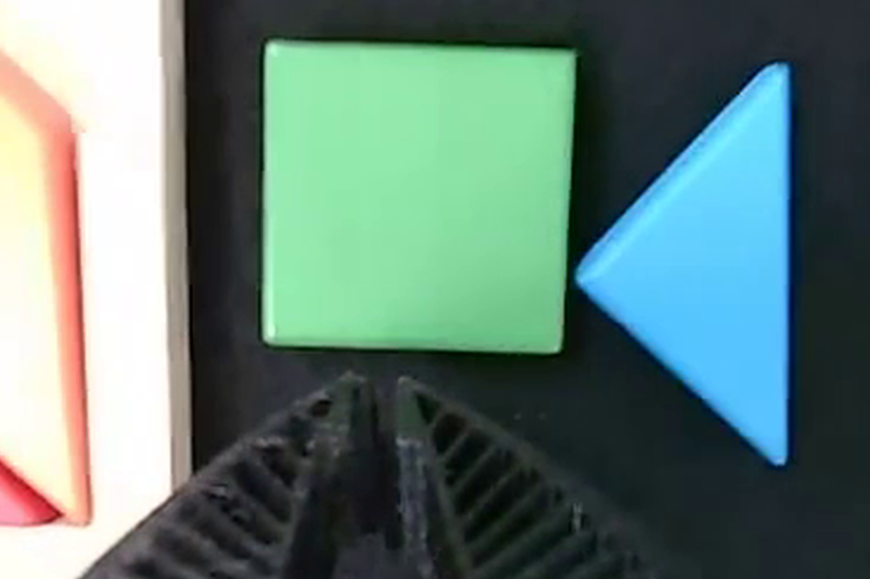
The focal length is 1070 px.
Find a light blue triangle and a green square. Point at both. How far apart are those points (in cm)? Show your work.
Light blue triangle: at (693, 266), depth ≈ 13.0 cm
Green square: at (413, 160), depth ≈ 12.8 cm
Difference in the image plane ≈ 3.6 cm
Depth difference = 13.0 - 12.8 = 0.2 cm
Straight-line distance = √(difference in the image plane² + depth difference²) = √(3.6² + 0.2²) = 3.6 cm
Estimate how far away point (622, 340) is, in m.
0.140
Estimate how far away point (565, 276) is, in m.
0.139
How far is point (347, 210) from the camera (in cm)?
12.9
